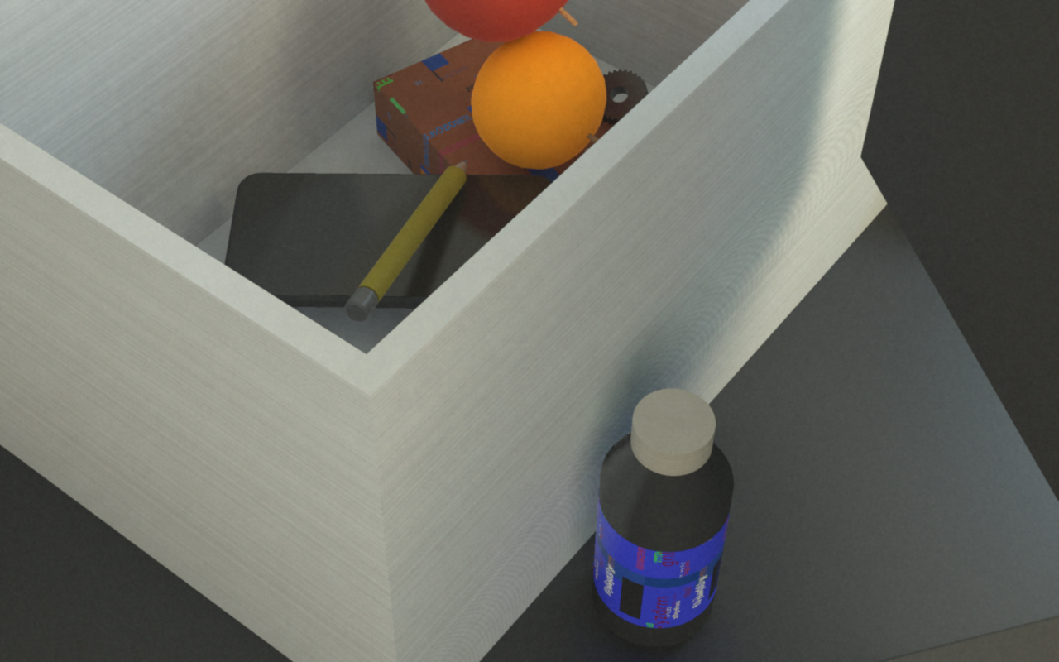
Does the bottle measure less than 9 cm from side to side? yes
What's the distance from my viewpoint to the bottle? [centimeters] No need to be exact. approximately 62 cm
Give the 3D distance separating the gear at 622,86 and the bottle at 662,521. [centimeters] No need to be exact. approximately 28 cm
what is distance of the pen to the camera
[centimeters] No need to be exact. approximately 74 cm
